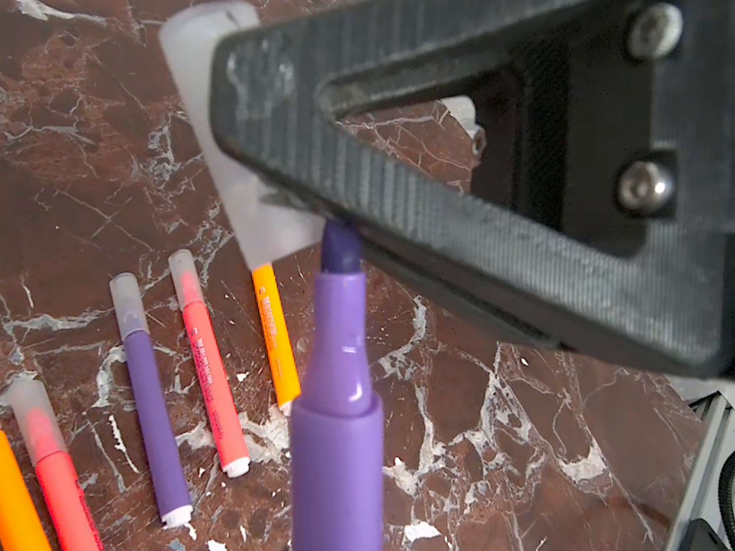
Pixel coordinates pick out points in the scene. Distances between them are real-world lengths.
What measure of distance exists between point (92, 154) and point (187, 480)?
21.7cm

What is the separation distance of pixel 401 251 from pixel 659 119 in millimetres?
41

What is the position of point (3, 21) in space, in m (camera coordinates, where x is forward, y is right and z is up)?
(0.376, -0.263, 0.171)

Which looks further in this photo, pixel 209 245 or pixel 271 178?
pixel 209 245

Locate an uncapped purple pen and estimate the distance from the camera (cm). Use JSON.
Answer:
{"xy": [336, 394], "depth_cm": 7.4}

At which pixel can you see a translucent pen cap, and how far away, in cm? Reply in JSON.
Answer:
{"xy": [202, 34], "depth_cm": 7.7}

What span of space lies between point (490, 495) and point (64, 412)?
283 millimetres

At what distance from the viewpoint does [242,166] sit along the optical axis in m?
0.077

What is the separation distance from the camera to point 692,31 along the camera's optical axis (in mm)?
79

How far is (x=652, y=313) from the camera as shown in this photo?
0.257 ft

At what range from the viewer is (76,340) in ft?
0.935

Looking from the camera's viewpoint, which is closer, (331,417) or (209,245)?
(331,417)

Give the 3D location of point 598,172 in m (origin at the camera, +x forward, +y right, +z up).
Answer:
(0.088, 0.037, 0.015)

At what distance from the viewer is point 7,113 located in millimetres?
338

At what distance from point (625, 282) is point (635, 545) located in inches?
17.70

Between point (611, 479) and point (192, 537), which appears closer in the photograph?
point (192, 537)

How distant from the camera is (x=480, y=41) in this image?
8.2cm

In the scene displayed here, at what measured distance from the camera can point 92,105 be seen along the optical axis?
1.245ft

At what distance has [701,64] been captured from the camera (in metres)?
0.079
